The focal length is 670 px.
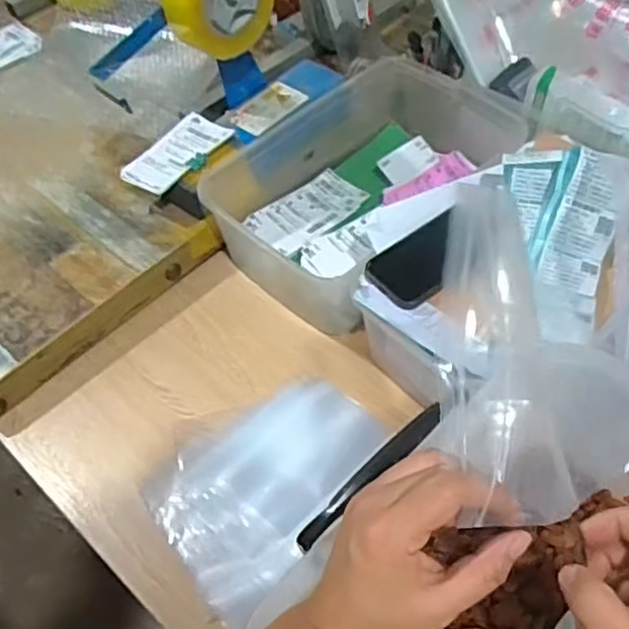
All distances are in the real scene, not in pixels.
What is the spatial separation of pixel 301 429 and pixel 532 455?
1.026 feet

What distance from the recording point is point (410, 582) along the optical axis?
0.299 metres

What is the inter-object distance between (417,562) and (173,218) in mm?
654

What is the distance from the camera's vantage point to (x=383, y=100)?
951 millimetres

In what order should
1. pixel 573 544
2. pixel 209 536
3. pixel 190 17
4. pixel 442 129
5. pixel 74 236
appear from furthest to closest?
1. pixel 442 129
2. pixel 74 236
3. pixel 190 17
4. pixel 209 536
5. pixel 573 544

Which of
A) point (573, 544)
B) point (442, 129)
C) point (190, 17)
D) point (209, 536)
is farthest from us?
point (442, 129)

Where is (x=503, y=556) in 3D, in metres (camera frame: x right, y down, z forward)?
(0.089, 0.114, 0.299)

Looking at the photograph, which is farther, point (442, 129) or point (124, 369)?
point (442, 129)

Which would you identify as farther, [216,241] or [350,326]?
[216,241]

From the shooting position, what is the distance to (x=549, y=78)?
83.3cm

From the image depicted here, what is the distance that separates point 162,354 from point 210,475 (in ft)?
0.579

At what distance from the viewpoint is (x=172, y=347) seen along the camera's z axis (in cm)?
81.6

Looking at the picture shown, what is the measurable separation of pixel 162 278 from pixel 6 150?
0.999 ft

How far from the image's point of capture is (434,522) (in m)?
0.294

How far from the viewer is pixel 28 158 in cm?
95.2

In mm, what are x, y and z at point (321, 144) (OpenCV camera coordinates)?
(12, -214, 925)

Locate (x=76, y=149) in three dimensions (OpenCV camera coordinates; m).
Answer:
(-0.308, -0.208, 0.959)

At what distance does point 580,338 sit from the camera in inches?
22.31

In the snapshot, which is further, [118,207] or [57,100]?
[57,100]

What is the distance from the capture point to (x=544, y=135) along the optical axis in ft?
2.598

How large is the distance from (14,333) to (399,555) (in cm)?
61.8

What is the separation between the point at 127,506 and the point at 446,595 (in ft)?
1.557

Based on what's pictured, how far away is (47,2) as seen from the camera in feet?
3.871
